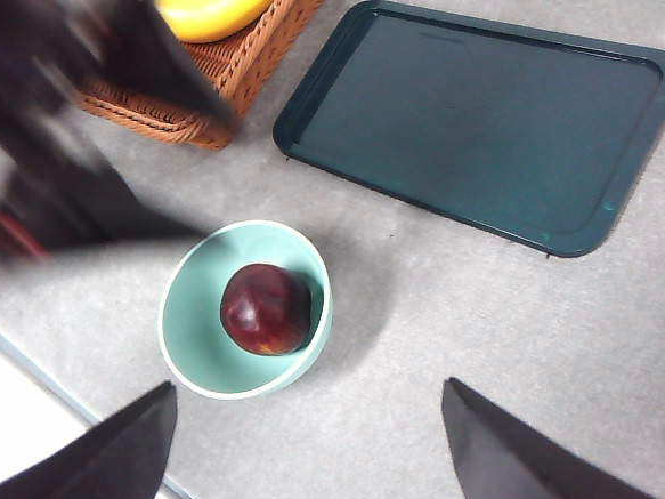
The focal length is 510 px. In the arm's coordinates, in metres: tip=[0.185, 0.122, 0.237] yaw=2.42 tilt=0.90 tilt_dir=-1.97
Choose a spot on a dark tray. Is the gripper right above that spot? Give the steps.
Dark tray: pixel (511, 130)
Going straight down, the gripper lands at: (442, 479)
Gap right in the image ~ 0.074 m
Gap up in the image ~ 0.228 m
Image right, in the arm's axes = (cos(yaw), sin(yaw)) = (cos(2.42), sin(2.42)) = (-0.751, 0.661)
Image up, in the arm's axes = (-sin(yaw), cos(yaw)) = (-0.661, -0.751)
Move = gap right * image right + gap up * image up = 0.074 * (-0.751, 0.661) + 0.228 * (-0.661, -0.751) = (-0.206, -0.122) m
Goal = tip + move = (0.185, 0.122) + (-0.206, -0.122) = (-0.021, 0.000) m
Length of the move = sqrt((-0.206)**2 + (-0.122)**2) = 0.239 m
Lined up (within 0.02 m)? 0.239 >= 0.02, so no
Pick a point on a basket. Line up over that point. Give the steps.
Basket: pixel (237, 63)
Going straight down, the gripper lands at: (442, 479)
Gap right in the image ~ -0.112 m
Gap up in the image ~ 0.293 m
Image right, in the arm's axes = (cos(yaw), sin(yaw)) = (cos(2.42), sin(2.42)) = (-0.751, 0.661)
Image up, in the arm's axes = (-sin(yaw), cos(yaw)) = (-0.661, -0.751)
Move = gap right * image right + gap up * image up = -0.112 * (-0.751, 0.661) + 0.293 * (-0.661, -0.751) = (-0.110, -0.294) m
Goal = tip + move = (0.185, 0.122) + (-0.110, -0.294) = (0.075, -0.172) m
Length of the move = sqrt((-0.110)**2 + (-0.294)**2) = 0.314 m
Already lined up (within 0.02 m)? 0.314 >= 0.02, so no
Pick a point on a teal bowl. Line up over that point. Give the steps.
Teal bowl: pixel (204, 359)
Going straight down, the gripper lands at: (442, 479)
Gap right in the image ~ -0.137 m
Gap up in the image ~ 0.071 m
Image right, in the arm's axes = (cos(yaw), sin(yaw)) = (cos(2.42), sin(2.42)) = (-0.751, 0.661)
Image up, in the arm's axes = (-sin(yaw), cos(yaw)) = (-0.661, -0.751)
Move = gap right * image right + gap up * image up = -0.137 * (-0.751, 0.661) + 0.071 * (-0.661, -0.751) = (0.056, -0.144) m
Goal = tip + move = (0.185, 0.122) + (0.056, -0.144) = (0.241, -0.022) m
Length of the move = sqrt(0.056**2 + (-0.144)**2) = 0.155 m
Already lined up (within 0.02 m)? 0.155 >= 0.02, so no
